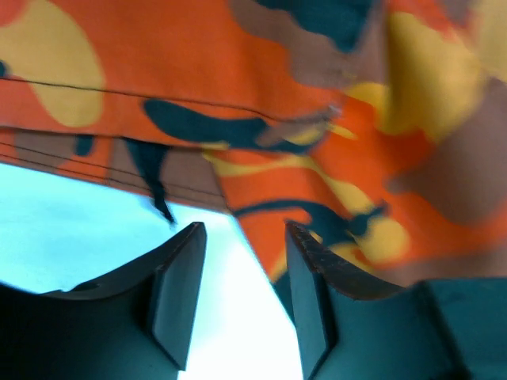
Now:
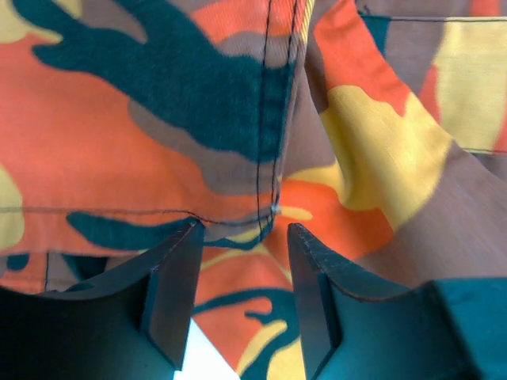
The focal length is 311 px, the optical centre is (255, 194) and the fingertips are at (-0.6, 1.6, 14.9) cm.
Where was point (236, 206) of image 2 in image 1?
[310, 99]
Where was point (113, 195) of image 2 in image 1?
[194, 82]
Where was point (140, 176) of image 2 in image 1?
[220, 66]
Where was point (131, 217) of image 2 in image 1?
[205, 108]
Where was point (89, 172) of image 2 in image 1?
[172, 57]
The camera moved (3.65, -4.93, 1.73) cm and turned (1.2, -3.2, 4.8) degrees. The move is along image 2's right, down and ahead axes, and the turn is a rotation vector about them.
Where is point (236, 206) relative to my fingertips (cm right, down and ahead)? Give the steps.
Same point in image 1: (310, 99)
Lens distortion: small
Corrected for the turn = (310, 99) rotated by (-1.2, 3.2, -4.8) degrees = (320, 100)
Shift in y = 100 − 206 = -106 px
Pixels from centre = 100 − 194 = -94 px
Depth = (focal length × move down − pixels from centre × move ahead) ÷ shift = (311 × (-4.93) − (-94) × 1.73) ÷ (-106) = (-1533.23 − (-162.62)) ÷ (-106) = -1370.61 ÷ (-106) = 12.9 cm
Right of the camera = (x − centre x) × depth ÷ focal length = (236 − 255) × 12.9 ÷ 311 = -0.8 cm
Down from the camera = (y − centre y) × depth ÷ focal length = (206 − 194) × 12.9 ÷ 311 = 0.5 cm
From the fingertips = (right, down, depth) − fingertips = (-0.8, 0.5, 12.9) − (-0.6, 1.6, 14.9) = (-0.2, -1.1, -2.0) cm
Is that point where the fingertips would close? no
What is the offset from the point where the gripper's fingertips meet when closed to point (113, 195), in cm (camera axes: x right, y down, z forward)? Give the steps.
Same point in image 1: (194, 82)
Lens distortion: small
Corrected for the turn = (194, 82) rotated by (-1.2, 3.2, -4.8) degrees = (204, 95)
Shift in y = 95 − 195 = -100 px
Pixels from centre = 95 − 194 = -99 px
Depth = (focal length × move down − pixels from centre × move ahead) ÷ shift = (311 × (-4.93) − (-99) × 1.73) ÷ (-100) = (-1533.23 − (-171.27)) ÷ (-100) = -1361.96 ÷ (-100) = 13.6 cm
Right of the camera = (x − centre x) × depth ÷ focal length = (113 − 255) × 13.6 ÷ 311 = -6.2 cm
Down from the camera = (y − centre y) × depth ÷ focal length = (195 − 194) × 13.6 ÷ 311 = 0.0 cm
From the fingertips = (right, down, depth) − fingertips = (-6.2, 0.0, 13.6) − (-0.6, 1.6, 14.9) = (-5.6, -1.6, -1.3) cm
Is that point where the fingertips would close? no
